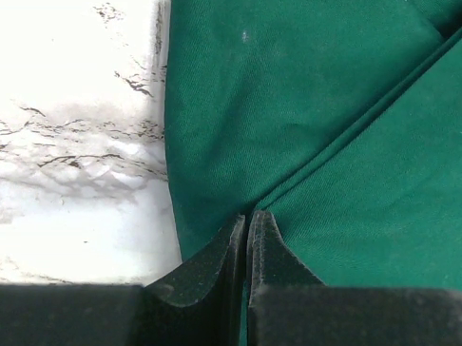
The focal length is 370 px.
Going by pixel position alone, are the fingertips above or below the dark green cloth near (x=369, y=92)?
below
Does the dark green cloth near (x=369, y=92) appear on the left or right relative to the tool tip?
right
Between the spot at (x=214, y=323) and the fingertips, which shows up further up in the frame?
the fingertips
